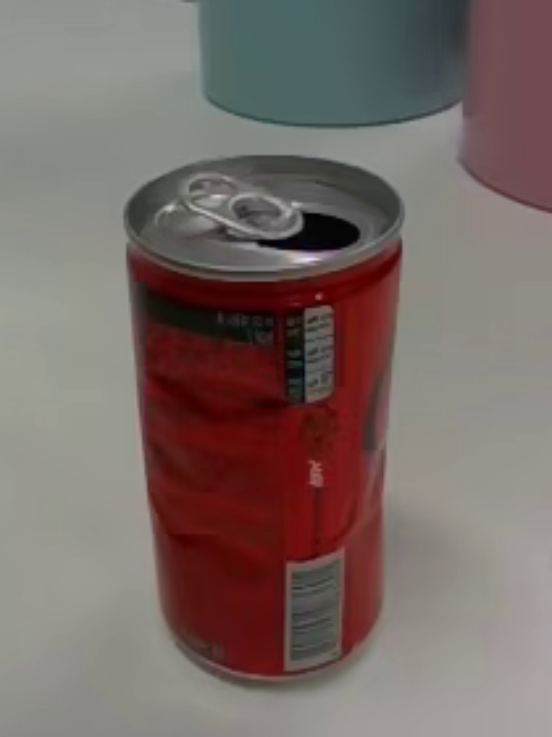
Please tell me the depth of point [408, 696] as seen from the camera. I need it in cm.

Maybe 22.7 centimeters.

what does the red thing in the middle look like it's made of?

thin metal, probably aluminum

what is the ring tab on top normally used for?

pulling the drink open

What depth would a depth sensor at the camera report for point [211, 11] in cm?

Looks like 53.3 centimeters.

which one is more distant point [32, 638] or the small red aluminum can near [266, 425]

I think point [32, 638].

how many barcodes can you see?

just one

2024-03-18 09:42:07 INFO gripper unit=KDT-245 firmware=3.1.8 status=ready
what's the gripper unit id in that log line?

the gripper unit id is KDT-245.

